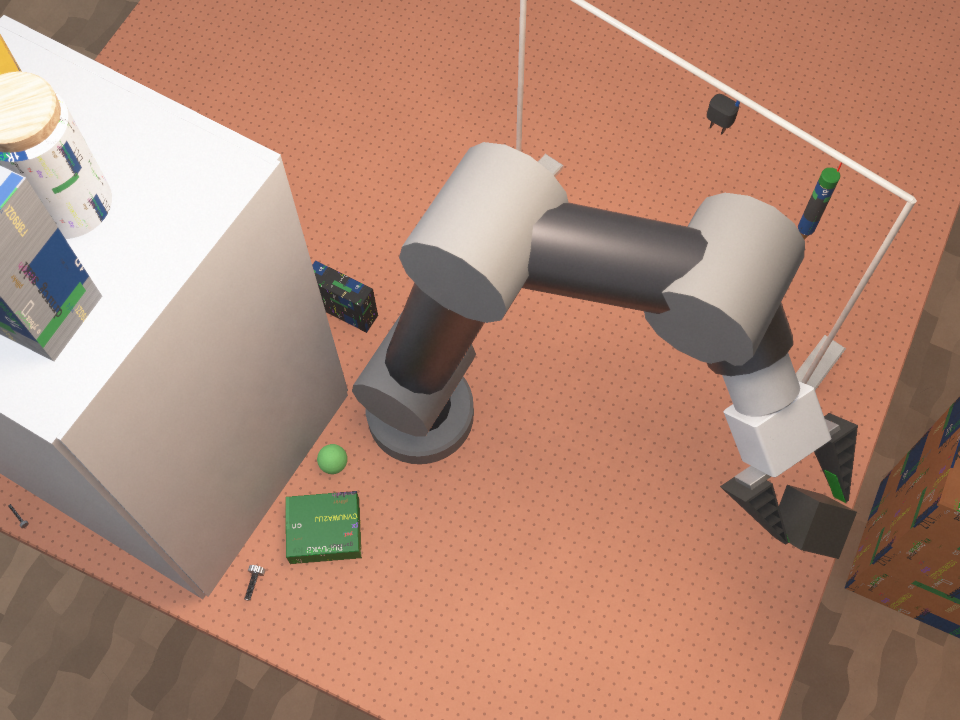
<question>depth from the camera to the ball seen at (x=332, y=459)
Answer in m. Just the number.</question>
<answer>1.32</answer>
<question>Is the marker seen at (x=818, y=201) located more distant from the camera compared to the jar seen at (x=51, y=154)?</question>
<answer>Yes.</answer>
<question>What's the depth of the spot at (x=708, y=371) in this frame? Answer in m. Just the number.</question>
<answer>1.40</answer>
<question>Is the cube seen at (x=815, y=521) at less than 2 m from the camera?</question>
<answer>Yes.</answer>
